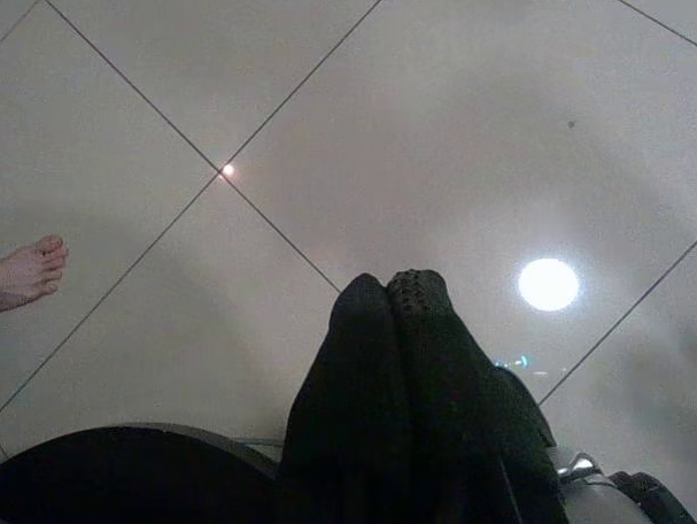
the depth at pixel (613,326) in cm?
56.2 cm

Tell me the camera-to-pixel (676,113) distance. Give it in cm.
57.5 cm

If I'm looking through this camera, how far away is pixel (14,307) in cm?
76.8 cm

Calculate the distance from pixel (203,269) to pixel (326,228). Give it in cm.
19.8 cm

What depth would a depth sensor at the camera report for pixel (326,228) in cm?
65.6 cm

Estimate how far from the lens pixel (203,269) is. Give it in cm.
69.6 cm

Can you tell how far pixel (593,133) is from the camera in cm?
59.4 cm

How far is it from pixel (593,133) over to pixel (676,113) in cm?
10.0 cm

